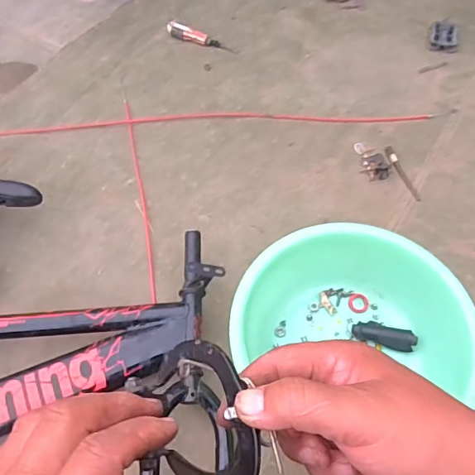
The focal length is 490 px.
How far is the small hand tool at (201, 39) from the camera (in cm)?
119.5
